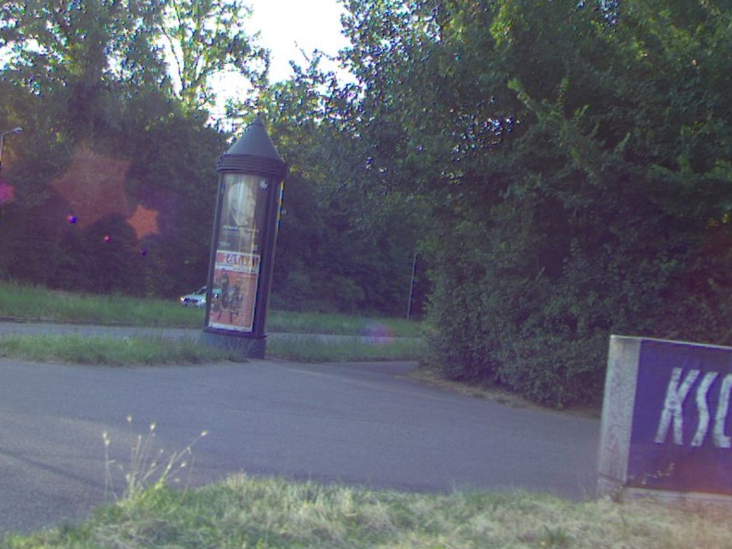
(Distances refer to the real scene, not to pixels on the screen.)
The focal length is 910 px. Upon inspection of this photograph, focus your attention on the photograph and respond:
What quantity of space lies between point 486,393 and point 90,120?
38.6 meters

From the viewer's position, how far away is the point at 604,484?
9.09 meters

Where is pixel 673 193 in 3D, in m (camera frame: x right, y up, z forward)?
(4.59, 1.19, 14.93)

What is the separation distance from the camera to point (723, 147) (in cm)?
1534

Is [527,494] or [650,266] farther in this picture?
[650,266]

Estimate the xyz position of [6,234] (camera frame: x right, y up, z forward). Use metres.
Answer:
(-18.93, 2.06, 45.80)

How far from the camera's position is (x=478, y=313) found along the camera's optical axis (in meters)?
17.9

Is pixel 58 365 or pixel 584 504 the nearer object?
pixel 584 504

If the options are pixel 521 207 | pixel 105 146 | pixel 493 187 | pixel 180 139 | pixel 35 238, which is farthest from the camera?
pixel 180 139

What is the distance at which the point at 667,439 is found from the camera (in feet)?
24.6

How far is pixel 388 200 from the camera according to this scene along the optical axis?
72.2 feet

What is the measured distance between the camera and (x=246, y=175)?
20388 millimetres

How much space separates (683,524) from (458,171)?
10628 mm

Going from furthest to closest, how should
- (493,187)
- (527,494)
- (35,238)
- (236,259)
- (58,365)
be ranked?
(35,238), (236,259), (493,187), (58,365), (527,494)

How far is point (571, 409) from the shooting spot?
15.5 m

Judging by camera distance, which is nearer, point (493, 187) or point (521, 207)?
point (521, 207)

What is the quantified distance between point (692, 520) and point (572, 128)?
7801 millimetres

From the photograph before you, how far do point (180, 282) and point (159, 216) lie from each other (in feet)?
17.9

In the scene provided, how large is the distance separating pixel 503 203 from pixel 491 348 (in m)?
2.61

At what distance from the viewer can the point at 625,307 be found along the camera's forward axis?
49.9 ft

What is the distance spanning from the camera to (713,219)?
15137 mm

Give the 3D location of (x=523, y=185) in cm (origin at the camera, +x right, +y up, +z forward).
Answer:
(252, 141, 1573)

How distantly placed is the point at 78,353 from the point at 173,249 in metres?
46.9
